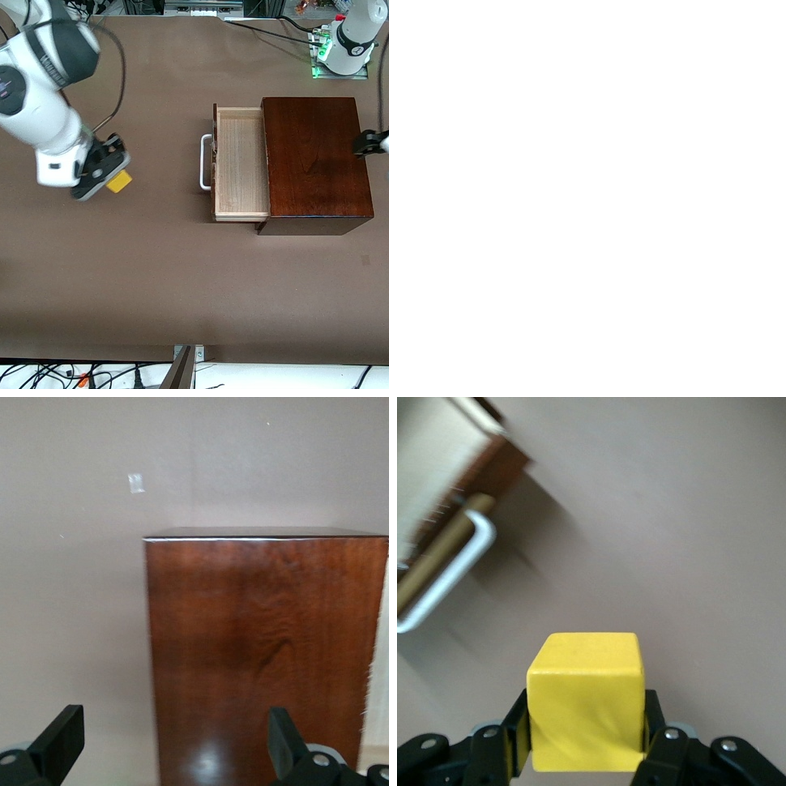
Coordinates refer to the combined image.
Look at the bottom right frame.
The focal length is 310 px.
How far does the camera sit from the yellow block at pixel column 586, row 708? The depth is 130 millimetres.
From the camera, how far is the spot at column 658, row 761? Roughly 94 millimetres.
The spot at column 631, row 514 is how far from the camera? 441 millimetres or so.
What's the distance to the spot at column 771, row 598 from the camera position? It's about 407 millimetres away.
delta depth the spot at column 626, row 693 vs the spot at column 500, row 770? The spot at column 626, row 693 is 35 millimetres farther back.
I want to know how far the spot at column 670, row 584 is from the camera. About 435 millimetres.
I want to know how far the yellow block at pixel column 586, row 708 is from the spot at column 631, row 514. 354 millimetres
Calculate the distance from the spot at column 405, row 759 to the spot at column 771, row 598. My estimate is 431 millimetres.
